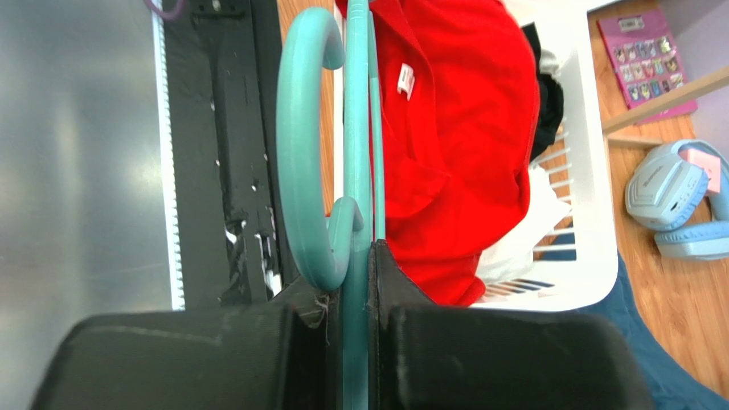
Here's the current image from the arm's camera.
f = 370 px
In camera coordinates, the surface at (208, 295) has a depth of four hundred forty-six millimetres.
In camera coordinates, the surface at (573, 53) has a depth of four hundred fifty-one millimetres.
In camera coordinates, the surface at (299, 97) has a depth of sixty-eight millimetres.
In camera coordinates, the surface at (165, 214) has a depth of four hundred fifty-one millimetres.
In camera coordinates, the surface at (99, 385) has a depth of thirty millimetres.
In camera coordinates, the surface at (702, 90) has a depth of four hundred nineteen millimetres.
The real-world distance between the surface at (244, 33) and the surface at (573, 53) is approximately four hundred thirty-five millimetres.
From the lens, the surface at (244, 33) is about five hundred thirteen millimetres away.
